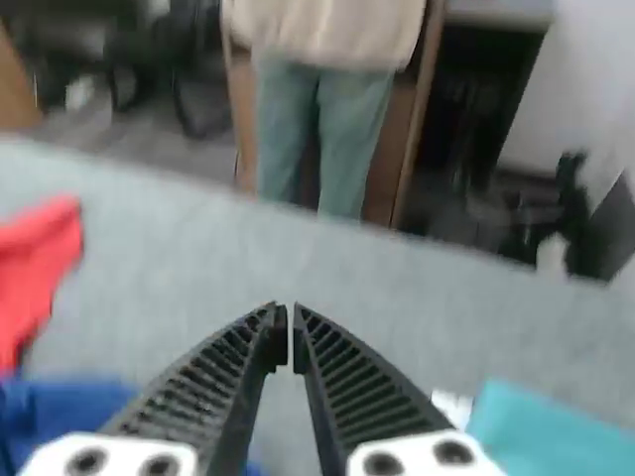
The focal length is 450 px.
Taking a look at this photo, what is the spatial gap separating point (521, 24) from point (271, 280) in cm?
125.0

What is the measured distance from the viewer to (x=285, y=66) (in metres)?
0.958

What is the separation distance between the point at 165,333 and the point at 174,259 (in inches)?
3.74

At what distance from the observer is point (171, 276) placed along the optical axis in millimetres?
496

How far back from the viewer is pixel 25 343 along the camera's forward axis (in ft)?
1.459

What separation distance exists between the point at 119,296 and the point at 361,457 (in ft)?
1.508

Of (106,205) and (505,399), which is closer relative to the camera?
(505,399)

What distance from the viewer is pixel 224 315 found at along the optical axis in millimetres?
461

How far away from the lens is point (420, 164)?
167.8cm

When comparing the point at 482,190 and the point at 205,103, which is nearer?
the point at 482,190

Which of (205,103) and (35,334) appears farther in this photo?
(205,103)

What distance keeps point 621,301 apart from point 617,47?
1.118 m

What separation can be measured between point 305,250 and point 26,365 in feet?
0.974

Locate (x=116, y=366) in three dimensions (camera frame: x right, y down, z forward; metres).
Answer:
(-0.184, 0.126, 0.427)

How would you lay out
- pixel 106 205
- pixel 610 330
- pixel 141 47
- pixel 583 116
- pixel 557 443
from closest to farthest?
pixel 557 443 → pixel 610 330 → pixel 106 205 → pixel 583 116 → pixel 141 47

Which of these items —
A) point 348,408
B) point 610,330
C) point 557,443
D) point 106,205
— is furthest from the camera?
point 106,205

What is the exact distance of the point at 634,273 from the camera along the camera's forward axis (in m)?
1.006

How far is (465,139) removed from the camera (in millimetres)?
1637

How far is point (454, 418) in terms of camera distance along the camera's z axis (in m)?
0.391

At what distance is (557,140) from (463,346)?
133.8cm

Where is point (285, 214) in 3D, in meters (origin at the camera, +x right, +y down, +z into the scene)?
(-0.033, -0.022, 0.554)

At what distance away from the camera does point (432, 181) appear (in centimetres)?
162.1

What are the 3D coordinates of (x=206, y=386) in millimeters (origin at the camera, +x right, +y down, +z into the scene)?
(-22, 32, 94)
